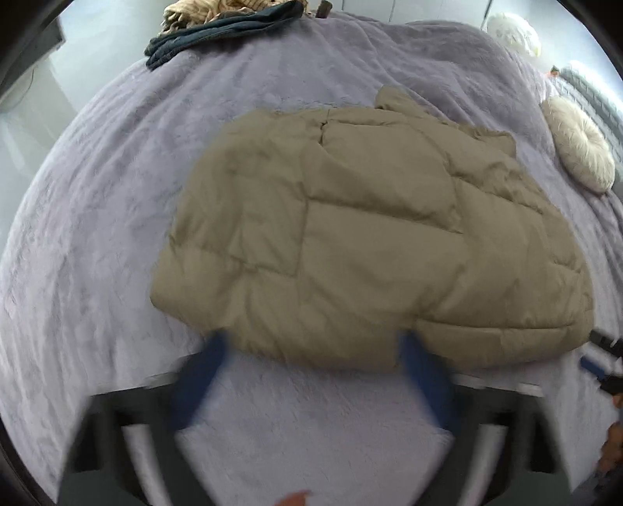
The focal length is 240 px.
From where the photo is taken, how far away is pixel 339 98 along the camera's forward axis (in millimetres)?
306

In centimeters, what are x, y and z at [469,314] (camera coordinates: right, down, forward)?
(10.6, 3.3, 13.6)

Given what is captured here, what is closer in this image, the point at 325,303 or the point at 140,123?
the point at 325,303

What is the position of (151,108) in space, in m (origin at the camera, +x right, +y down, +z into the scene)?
(-0.289, -0.281, 0.285)

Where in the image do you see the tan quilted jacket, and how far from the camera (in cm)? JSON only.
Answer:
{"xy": [369, 233], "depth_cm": 15.6}

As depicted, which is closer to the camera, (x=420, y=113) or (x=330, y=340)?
(x=330, y=340)

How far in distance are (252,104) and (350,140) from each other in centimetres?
20.5

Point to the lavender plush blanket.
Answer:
[97, 233]

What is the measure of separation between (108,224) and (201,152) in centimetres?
14.1

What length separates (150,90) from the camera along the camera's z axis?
0.948 feet

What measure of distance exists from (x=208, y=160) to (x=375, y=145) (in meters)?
0.150

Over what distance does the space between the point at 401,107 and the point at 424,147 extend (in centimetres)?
10.6

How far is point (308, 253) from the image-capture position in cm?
16.4

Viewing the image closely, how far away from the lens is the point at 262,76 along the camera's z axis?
0.322 m

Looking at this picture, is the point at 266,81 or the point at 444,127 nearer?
the point at 444,127

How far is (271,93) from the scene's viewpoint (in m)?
0.298

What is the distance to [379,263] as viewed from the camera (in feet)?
0.490

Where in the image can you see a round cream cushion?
(580, 151)

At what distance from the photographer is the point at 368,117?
0.212 meters

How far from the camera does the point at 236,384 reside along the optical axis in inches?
6.42
